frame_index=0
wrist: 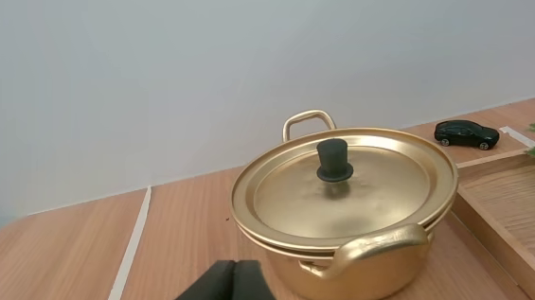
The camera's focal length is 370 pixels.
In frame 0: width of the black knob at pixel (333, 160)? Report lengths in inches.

I'd estimate 0.8 inches.

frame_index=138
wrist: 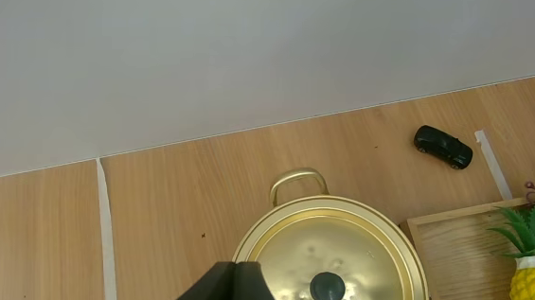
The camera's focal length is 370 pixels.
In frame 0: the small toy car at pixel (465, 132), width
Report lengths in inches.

1.2 inches or so.

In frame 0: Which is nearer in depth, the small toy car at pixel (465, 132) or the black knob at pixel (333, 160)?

The black knob is closer.

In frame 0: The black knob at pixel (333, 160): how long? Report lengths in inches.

About 1.3 inches, I think.

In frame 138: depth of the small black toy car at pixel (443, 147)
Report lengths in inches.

The camera is 16.3 inches from the small black toy car at pixel (443, 147).

